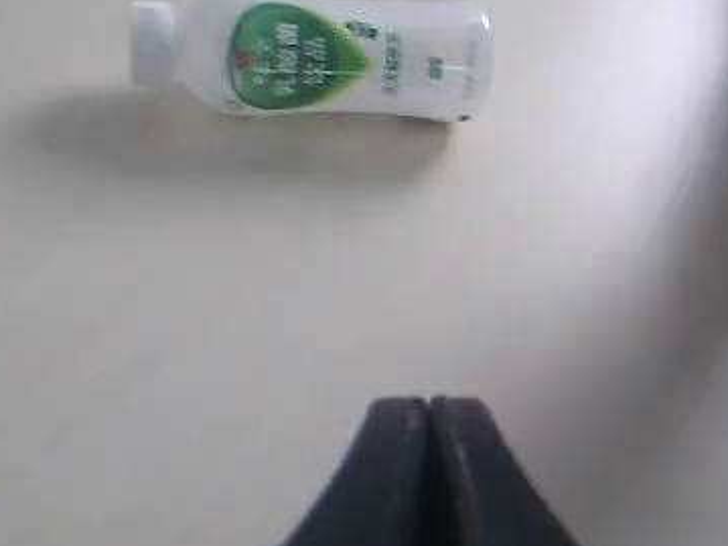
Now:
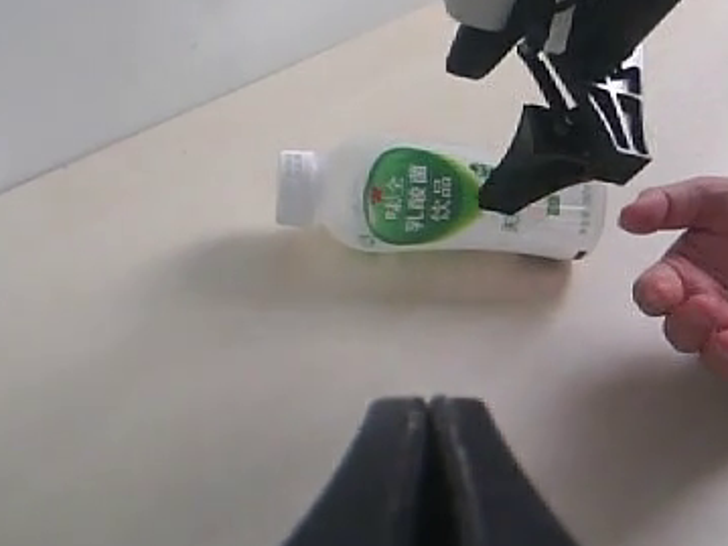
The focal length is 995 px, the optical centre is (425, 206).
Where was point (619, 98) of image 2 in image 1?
moved
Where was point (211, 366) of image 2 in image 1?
[61, 252]
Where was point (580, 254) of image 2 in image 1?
[464, 118]
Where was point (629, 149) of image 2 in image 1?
moved
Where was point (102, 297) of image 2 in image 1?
out of view
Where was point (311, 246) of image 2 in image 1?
[171, 107]
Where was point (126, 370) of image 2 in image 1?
out of view
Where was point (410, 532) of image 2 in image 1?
on the gripper
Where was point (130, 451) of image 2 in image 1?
out of view
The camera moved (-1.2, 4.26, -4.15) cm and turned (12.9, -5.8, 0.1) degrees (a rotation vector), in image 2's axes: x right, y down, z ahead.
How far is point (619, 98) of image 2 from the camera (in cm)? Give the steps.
In image 1: it moved, so can't triangulate
Depth ≈ 41.1 cm
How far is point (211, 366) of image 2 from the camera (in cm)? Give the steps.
In image 1: (61, 252)
Lens distortion: small
Corrected for the turn = (61, 252) rotated by (-12.9, 5.8, -0.1) degrees = (161, 478)
Shift in y = 478 − 366 = 112 px
Pixels from centre = 478 − 206 = 272 px
Depth = (focal length × move down − pixels from centre × move ahead) / shift = (995 × 4.26 − 272 × (-4.15)) / 112 = (4238.7 − (-1128.8)) / 112 = 5367.5 / 112 = 47.9 cm
